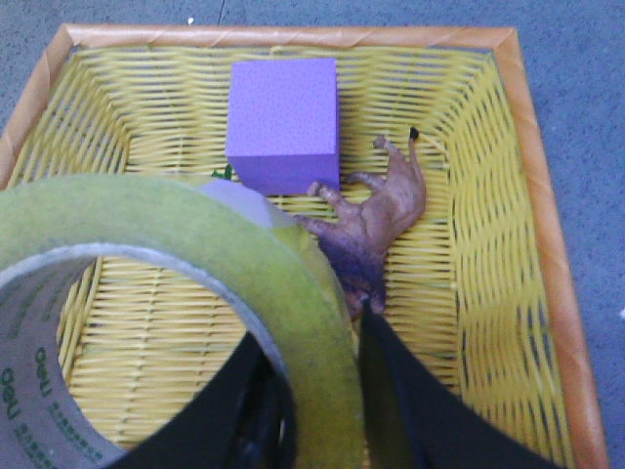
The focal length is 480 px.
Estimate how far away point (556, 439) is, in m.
0.200
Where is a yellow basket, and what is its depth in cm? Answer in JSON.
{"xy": [120, 98], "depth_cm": 31.5}
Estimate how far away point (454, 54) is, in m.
0.295
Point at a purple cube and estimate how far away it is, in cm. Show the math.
Location: (283, 112)
Edges: (282, 60), (282, 193)
Size in pixels = 193 - 60 = 133 px
Actual size ≈ 7.8 cm
Distance = focal length × actual size / size in pixels = 480 × 7.8 / 133 = 28.2 cm
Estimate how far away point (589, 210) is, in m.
0.323
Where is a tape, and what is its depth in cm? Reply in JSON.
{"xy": [222, 236], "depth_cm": 8.9}
